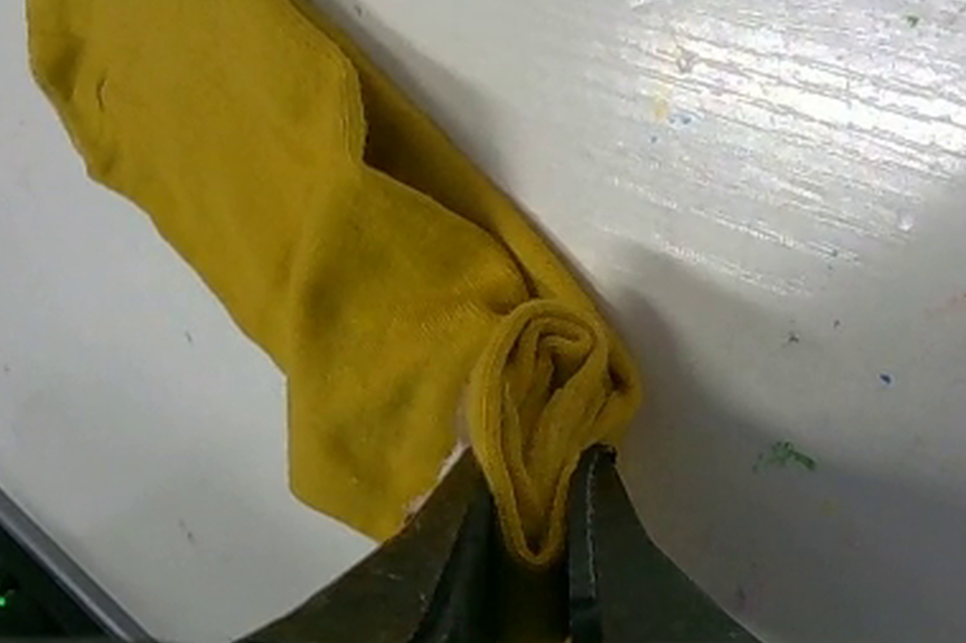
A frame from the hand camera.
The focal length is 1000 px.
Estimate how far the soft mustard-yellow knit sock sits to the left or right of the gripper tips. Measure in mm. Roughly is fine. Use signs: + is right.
-21
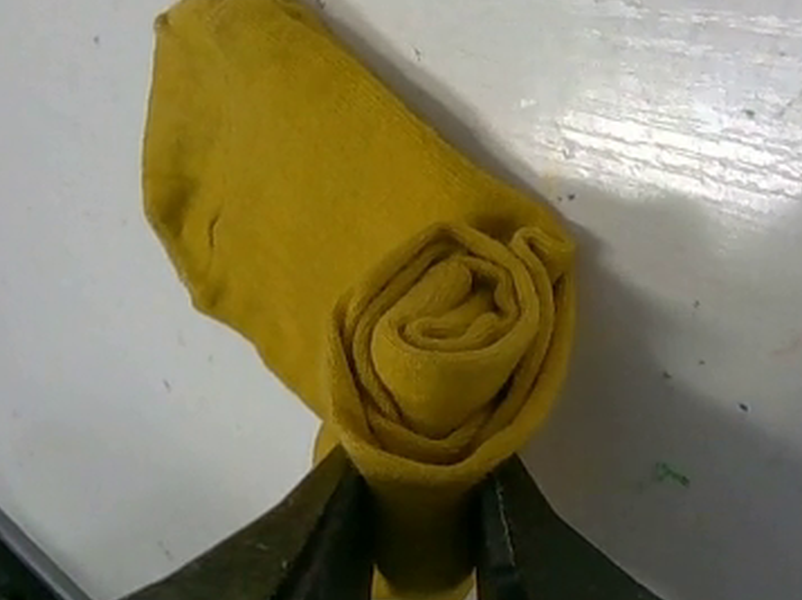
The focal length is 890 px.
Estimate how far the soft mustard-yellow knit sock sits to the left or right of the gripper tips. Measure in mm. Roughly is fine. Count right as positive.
-4
